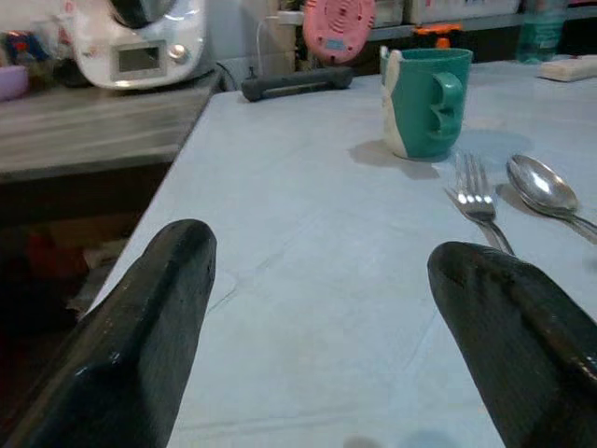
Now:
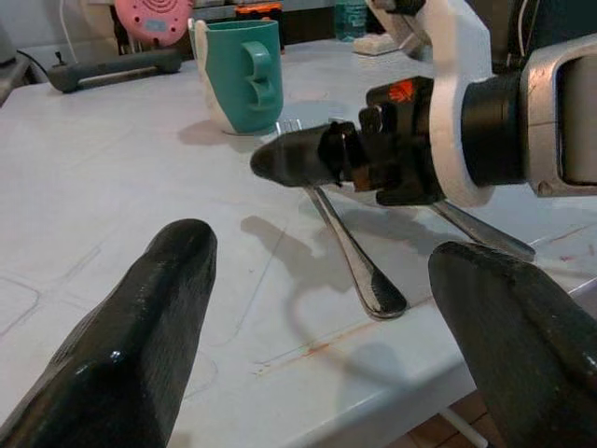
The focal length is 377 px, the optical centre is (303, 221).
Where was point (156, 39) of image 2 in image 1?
[333, 57]
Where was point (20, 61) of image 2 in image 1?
[217, 71]
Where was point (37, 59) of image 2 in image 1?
[229, 69]
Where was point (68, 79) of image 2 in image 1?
[255, 90]
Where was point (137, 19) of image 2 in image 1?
[320, 38]
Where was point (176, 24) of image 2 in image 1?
[354, 44]
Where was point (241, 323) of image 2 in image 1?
[413, 354]
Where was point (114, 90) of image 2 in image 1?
[291, 101]
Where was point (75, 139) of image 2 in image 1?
[260, 145]
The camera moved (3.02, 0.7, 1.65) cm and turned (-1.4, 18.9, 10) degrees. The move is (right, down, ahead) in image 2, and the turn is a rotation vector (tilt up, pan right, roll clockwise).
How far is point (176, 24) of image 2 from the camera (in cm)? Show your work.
In image 1: (354, 44)
Lens distortion: small
With the camera's turn undone = (354, 44) rotated by (1.4, -18.9, -10) degrees = (195, 33)
Parallax in x = 195 - 176 = 19 px
Pixels from centre = 195 - 303 = -108 px
Depth = (focal length * move right - pixels from centre * move ahead) / parallax = (377 * 3.02 - (-108) * 1.65) / 19 = (1138.54 - (-178.2)) / 19 = 1316.74 / 19 = 69.3 cm
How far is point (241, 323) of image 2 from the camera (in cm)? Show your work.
In image 1: (413, 354)
Lens distortion: small
With the camera's turn undone = (413, 354) rotated by (1.4, -18.9, -10) degrees = (305, 328)
Parallax in x = 305 - 241 = 64 px
Pixels from centre = 305 - 303 = 2 px
Depth = (focal length * move right - pixels from centre * move ahead) / parallax = (377 * 3.02 - 2 * 1.65) / 64 = (1138.54 - 3.3) / 64 = 1135.24 / 64 = 17.7 cm
